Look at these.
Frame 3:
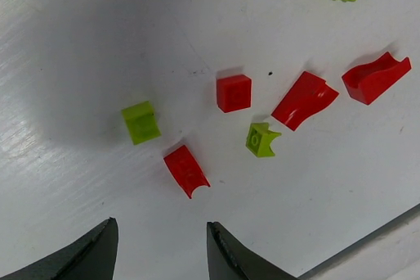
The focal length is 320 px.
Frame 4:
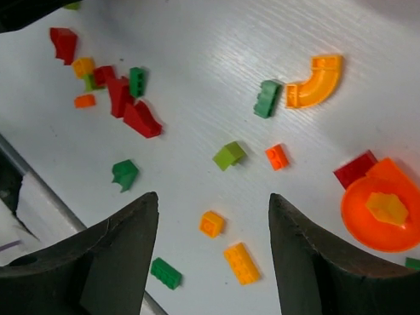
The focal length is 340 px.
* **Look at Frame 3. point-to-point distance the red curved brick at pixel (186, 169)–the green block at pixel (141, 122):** 1.6 inches.
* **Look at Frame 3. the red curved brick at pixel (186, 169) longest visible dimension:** 1.1 inches.
